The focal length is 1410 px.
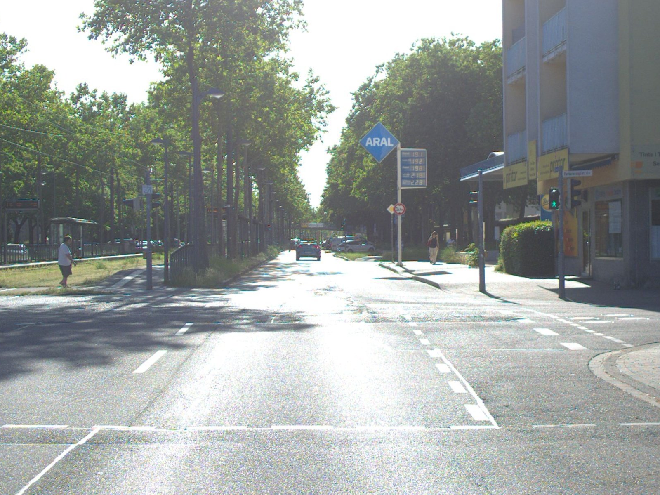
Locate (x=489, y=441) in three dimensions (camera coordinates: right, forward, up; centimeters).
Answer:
(117, 1040, -142)

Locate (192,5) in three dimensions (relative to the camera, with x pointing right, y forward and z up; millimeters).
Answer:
(-4487, 46013, 7824)

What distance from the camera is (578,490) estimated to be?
8487mm

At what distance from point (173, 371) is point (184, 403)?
9.49 ft

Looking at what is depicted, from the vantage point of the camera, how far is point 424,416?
11997 mm

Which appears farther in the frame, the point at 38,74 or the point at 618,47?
the point at 38,74

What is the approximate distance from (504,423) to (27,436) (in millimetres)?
3812

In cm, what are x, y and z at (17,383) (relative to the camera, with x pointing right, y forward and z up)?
(-316, 1435, -136)

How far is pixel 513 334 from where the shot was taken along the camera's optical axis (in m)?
21.5

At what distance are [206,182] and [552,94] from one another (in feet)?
36.7

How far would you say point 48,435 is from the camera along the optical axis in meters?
10.7

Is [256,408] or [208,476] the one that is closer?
[208,476]

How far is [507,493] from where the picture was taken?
8.49 m

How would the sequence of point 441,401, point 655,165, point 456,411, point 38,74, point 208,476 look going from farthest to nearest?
1. point 38,74
2. point 655,165
3. point 441,401
4. point 456,411
5. point 208,476

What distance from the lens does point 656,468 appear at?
9.19 meters

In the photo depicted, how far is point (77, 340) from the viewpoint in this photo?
20245 millimetres

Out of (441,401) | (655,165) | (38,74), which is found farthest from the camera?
(38,74)

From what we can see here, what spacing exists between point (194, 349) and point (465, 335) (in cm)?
463

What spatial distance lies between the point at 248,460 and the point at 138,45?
38.5 meters

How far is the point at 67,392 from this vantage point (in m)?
13.7

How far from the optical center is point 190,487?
8.59m

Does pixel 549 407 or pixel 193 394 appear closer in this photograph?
pixel 549 407

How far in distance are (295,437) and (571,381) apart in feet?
16.1
